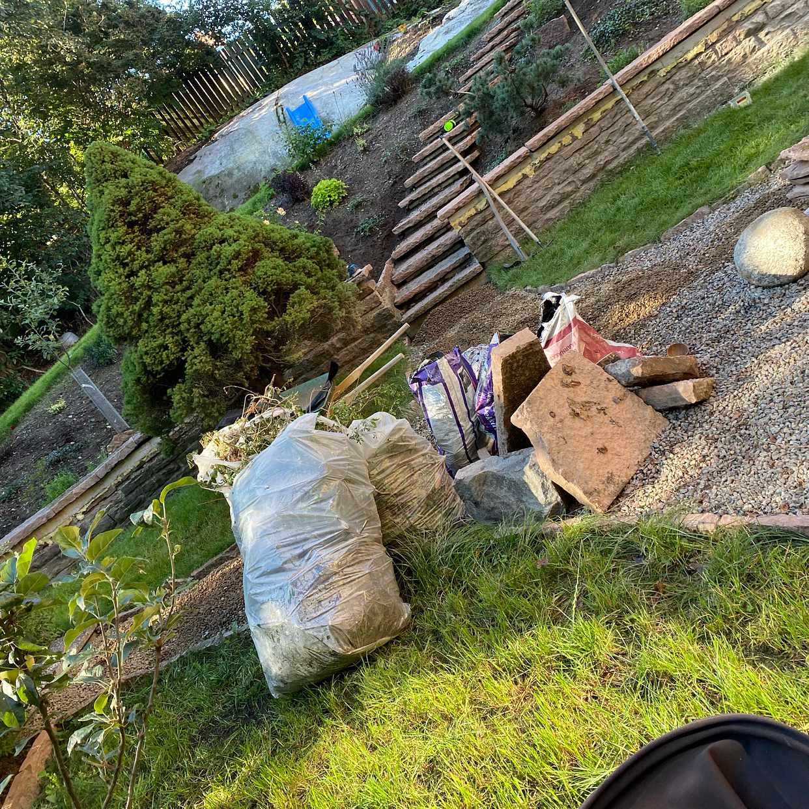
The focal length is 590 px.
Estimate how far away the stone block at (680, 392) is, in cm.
271.3
